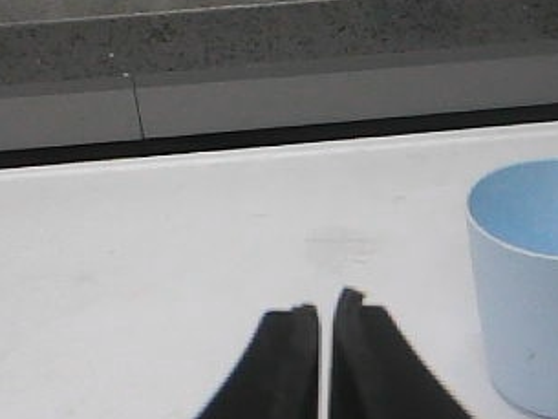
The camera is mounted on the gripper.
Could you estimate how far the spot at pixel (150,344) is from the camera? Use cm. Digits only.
41.8
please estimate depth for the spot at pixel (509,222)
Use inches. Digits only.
14.6
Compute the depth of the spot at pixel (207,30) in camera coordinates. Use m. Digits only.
0.548
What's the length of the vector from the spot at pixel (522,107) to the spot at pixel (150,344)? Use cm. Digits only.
30.4
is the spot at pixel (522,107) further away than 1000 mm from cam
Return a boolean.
False
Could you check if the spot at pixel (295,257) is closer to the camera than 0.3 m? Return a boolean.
False
